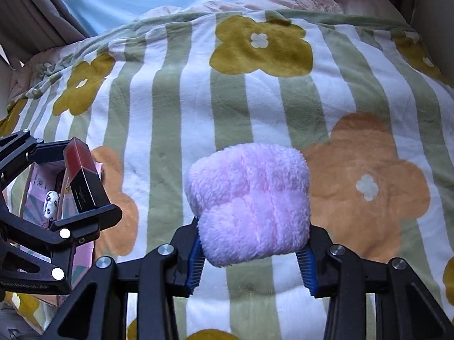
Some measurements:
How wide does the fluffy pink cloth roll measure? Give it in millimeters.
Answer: 55 millimeters.
